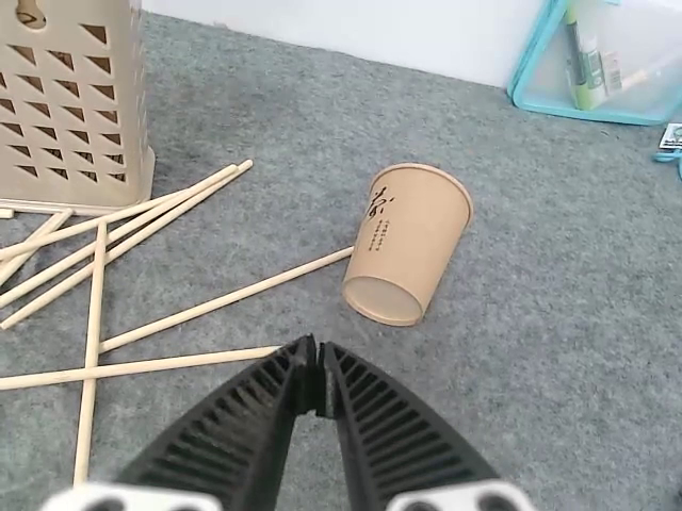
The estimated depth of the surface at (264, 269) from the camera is 320 mm.
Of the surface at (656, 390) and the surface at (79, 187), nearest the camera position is the surface at (79, 187).
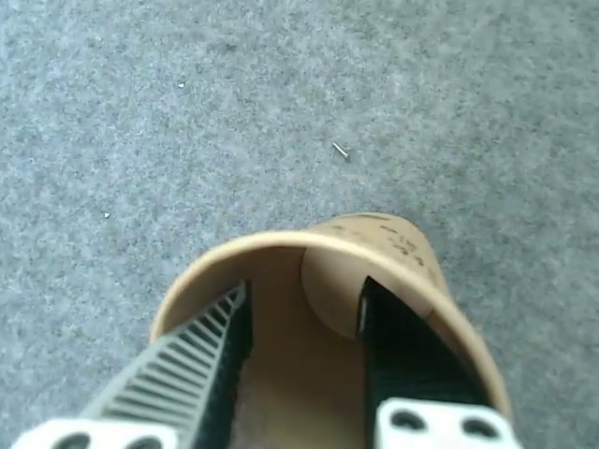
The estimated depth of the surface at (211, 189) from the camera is 178 mm.
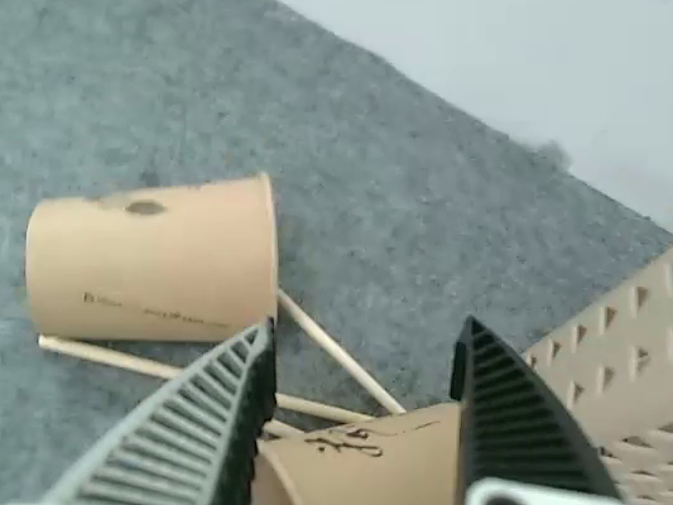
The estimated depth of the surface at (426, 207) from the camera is 341 mm.
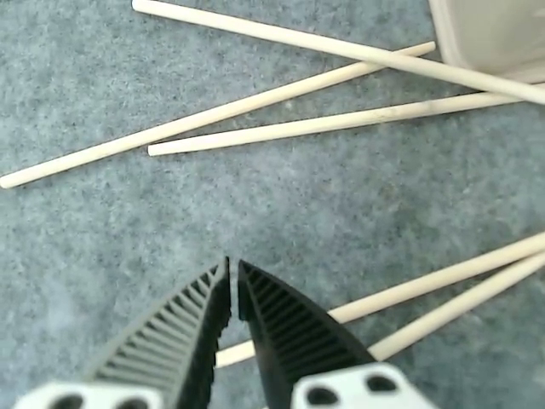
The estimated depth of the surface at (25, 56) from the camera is 179 mm.
